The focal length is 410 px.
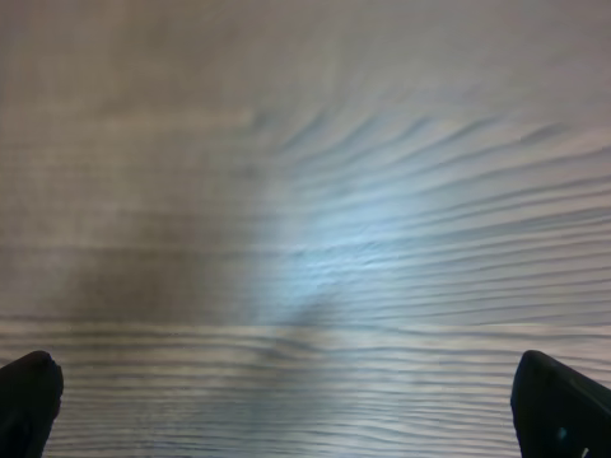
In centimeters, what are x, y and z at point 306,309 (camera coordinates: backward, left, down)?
(-22.6, 0.0, 4.4)

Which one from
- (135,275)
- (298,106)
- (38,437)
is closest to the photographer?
(38,437)

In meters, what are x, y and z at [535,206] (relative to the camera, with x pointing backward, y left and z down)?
(-0.249, -0.133, -0.013)

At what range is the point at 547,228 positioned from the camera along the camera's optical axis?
0.248 m

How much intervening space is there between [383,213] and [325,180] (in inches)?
1.50

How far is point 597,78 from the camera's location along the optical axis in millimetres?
263

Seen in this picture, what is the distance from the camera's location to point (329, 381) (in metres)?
0.224

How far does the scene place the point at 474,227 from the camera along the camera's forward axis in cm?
24.3

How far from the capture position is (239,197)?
22.9cm

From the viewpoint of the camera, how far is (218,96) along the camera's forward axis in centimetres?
23.4

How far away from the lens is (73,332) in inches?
8.28

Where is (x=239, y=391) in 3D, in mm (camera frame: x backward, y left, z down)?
(-218, 35, 86)

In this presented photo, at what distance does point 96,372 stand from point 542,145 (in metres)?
0.284

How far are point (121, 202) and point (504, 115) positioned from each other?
228 millimetres

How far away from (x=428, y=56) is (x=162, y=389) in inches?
9.57

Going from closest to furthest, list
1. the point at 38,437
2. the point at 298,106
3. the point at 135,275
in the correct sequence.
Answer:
the point at 38,437
the point at 135,275
the point at 298,106

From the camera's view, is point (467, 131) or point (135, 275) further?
point (467, 131)

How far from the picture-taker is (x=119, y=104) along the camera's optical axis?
22.7 cm

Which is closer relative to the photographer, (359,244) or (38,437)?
(38,437)

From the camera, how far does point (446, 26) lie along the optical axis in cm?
25.6

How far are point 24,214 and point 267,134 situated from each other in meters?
0.141

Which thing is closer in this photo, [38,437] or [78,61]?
[38,437]

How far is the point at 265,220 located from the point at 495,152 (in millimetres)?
141
